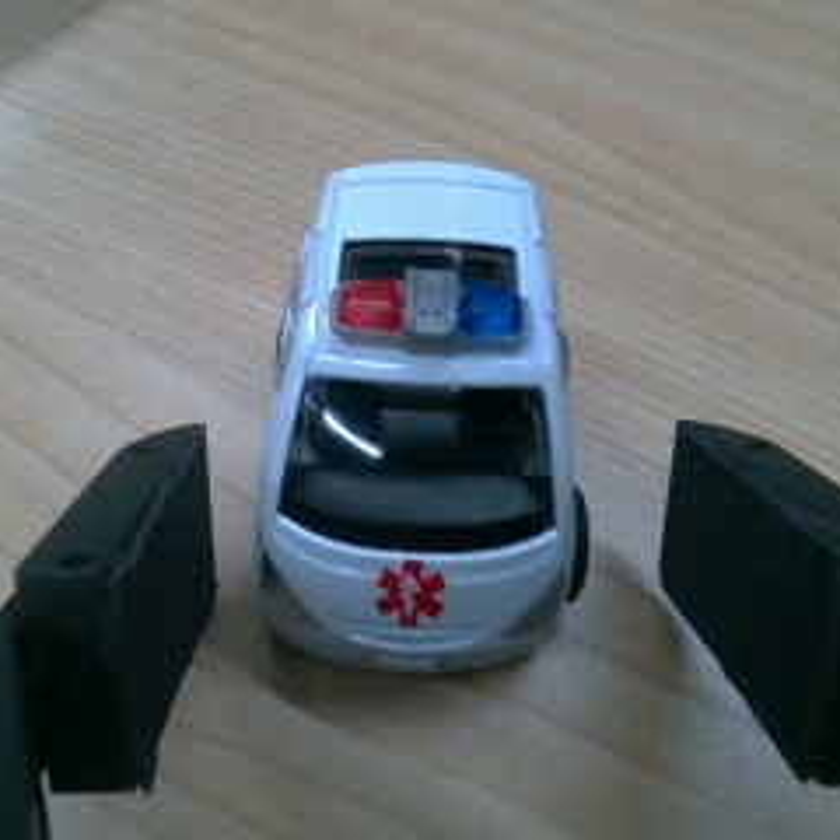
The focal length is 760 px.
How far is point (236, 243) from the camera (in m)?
0.146
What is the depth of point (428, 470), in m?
0.081
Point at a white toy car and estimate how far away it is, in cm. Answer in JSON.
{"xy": [421, 505], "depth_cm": 8.0}
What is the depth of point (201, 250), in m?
0.145
